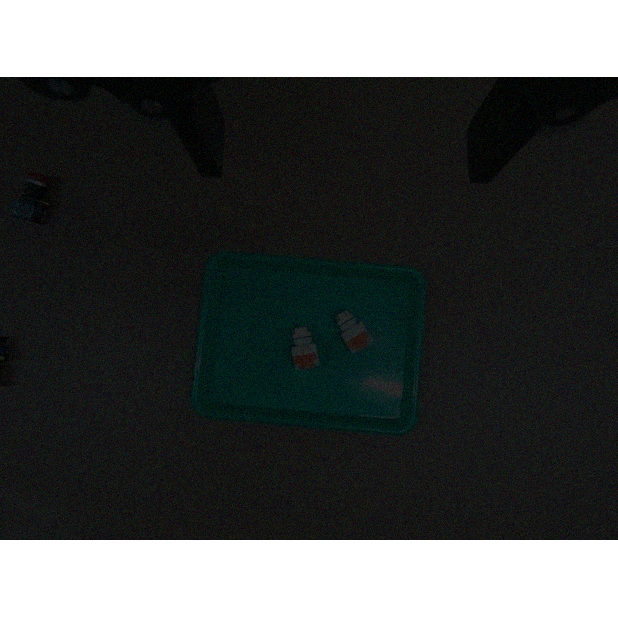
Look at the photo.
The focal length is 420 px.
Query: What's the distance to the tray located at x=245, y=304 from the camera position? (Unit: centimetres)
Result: approximately 66.3 centimeters
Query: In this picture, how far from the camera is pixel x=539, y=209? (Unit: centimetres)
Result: approximately 65.6 centimeters
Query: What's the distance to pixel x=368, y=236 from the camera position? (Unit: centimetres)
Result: approximately 66.5 centimeters
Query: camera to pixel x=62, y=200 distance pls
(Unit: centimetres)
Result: approximately 69.8 centimeters
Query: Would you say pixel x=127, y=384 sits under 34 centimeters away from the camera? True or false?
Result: false
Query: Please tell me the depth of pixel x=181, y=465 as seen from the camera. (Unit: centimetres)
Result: approximately 64.2 centimeters
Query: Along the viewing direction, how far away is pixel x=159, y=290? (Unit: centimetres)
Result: approximately 67.3 centimeters
